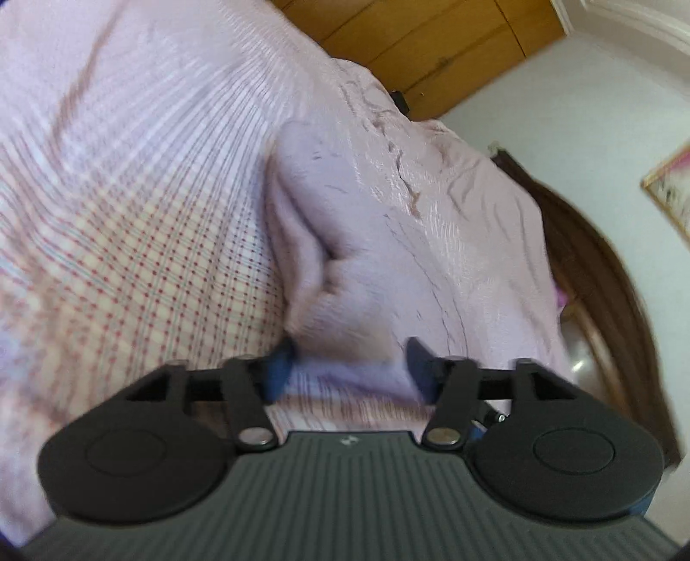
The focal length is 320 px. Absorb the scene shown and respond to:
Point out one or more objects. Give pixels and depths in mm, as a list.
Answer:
- pale lilac knitted garment (345, 241): 168 mm

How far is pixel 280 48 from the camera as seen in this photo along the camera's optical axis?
0.556 metres

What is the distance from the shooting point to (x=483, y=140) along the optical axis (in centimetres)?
248.5

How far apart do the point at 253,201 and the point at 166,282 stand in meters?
0.102

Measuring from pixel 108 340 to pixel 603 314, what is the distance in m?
1.750

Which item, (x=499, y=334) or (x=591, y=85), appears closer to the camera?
(x=499, y=334)

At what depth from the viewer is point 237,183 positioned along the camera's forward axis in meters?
0.203

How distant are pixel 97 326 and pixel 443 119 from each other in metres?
3.447

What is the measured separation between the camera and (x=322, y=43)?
2265 millimetres

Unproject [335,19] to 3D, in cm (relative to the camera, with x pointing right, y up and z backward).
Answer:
(-10.8, 208.4, -211.1)

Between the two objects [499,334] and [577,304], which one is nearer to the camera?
[499,334]

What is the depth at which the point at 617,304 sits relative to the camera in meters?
1.165

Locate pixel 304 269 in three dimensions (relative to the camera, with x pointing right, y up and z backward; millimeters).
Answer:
(-22, 0, -160)

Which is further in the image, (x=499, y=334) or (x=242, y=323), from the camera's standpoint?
(x=499, y=334)

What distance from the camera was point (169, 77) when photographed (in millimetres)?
187

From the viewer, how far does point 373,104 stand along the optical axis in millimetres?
1180

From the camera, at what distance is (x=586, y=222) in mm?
1453

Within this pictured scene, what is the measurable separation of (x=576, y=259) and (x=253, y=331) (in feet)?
6.019
